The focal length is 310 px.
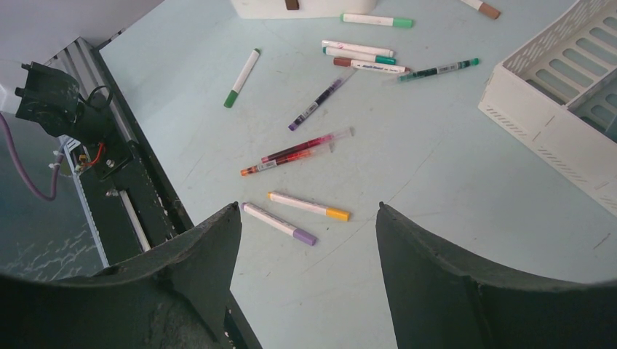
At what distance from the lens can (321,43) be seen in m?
0.537

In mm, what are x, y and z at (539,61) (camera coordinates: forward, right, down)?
(420, 309, -153)

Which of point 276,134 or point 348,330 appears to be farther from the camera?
point 276,134

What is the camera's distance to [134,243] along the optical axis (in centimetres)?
48.9

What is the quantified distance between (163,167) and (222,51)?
9.69 inches

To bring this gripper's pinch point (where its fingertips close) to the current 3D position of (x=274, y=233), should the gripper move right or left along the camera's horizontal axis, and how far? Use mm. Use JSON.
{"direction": "left", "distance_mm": 50}

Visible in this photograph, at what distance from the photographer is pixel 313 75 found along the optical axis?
522 millimetres

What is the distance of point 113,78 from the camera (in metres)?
0.652

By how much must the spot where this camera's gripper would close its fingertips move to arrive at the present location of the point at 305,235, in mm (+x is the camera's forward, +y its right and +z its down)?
(273, -6, 65)

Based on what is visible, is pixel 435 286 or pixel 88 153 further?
pixel 88 153

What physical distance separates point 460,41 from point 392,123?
17.2 cm

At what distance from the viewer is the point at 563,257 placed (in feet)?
1.142

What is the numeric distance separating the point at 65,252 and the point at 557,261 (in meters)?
0.707

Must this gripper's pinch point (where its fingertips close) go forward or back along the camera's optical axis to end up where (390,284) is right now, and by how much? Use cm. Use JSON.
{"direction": "back", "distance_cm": 2.7}

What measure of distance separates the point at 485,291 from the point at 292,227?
1.256 ft

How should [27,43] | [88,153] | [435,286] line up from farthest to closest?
[27,43], [88,153], [435,286]

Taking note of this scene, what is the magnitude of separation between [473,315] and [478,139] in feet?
1.350

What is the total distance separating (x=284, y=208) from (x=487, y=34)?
15.77 inches

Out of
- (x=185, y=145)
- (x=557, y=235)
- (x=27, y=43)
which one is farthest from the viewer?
(x=27, y=43)

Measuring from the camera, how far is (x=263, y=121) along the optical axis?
51.5 centimetres

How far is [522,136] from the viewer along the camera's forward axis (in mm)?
392

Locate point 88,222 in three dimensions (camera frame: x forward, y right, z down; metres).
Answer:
(0.526, -0.377, 0.082)

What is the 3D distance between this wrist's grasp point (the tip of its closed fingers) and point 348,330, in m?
0.288

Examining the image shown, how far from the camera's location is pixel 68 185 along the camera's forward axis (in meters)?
0.567

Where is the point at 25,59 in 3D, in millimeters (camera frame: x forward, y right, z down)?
(707, -648, -261)

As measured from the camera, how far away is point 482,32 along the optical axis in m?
0.472

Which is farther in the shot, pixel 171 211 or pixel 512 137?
pixel 171 211
